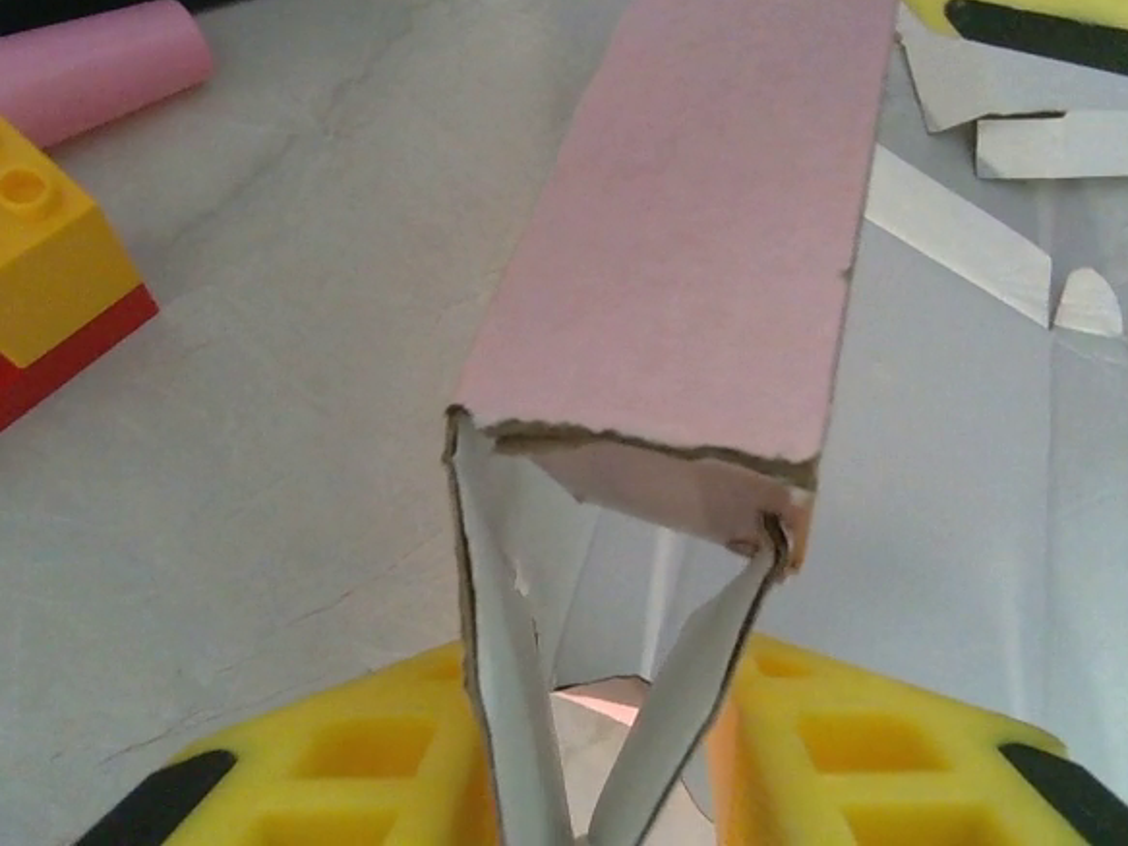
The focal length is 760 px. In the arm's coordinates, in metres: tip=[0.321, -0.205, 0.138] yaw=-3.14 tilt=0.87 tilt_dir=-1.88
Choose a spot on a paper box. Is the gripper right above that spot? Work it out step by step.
Paper box: at (1051, 119)
Going straight down, the gripper lands at: (460, 670)
Offset right in the image ≈ 0.224 m
Offset up in the image ≈ 0.211 m
Image right, in the arm's axes = (cos(yaw), sin(yaw)) = (cos(-3.14), sin(-3.14)) = (-1.000, -0.002)
Image up, in the arm's axes = (-sin(yaw), cos(yaw)) = (0.002, -1.000)
Move = offset right * image right + offset up * image up = 0.224 * (-1.000, -0.002) + 0.211 * (0.002, -1.000) = (-0.224, -0.211) m
New position = tip + move = (0.321, -0.205) + (-0.224, -0.211) = (0.097, -0.416) m
Length of the move = sqrt((-0.224)^2 + (-0.211)^2) = 0.308 m
Lined up (within 0.02 m)? 0.308 >= 0.02, so no
